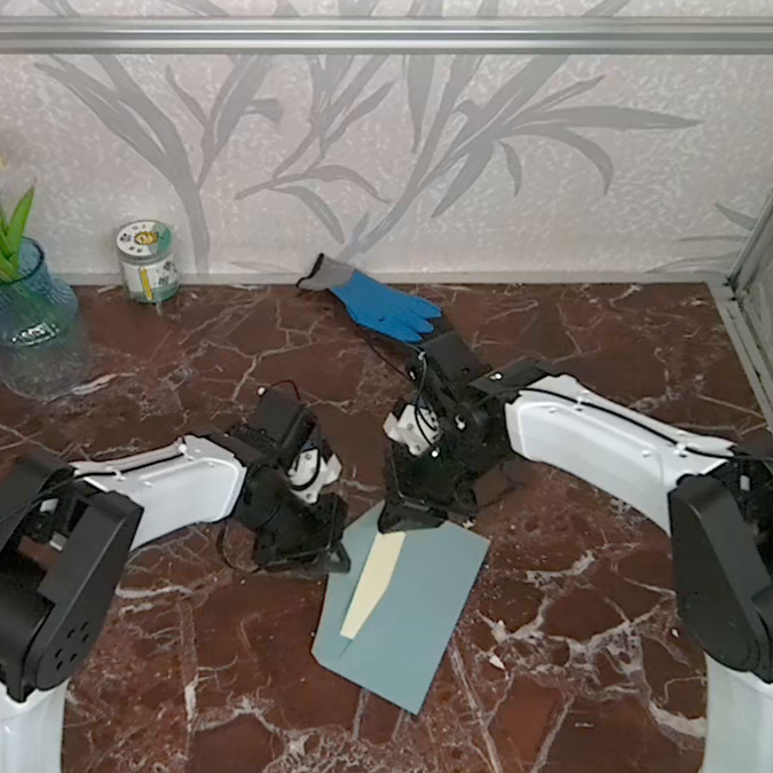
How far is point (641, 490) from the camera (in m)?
0.572
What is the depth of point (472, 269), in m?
1.274
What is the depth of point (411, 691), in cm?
85.5
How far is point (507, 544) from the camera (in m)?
0.969
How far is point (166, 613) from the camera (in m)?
0.918
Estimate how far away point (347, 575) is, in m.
0.927
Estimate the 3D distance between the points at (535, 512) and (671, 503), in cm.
47.2
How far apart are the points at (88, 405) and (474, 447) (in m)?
0.561
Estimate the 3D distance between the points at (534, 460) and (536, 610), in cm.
30.4
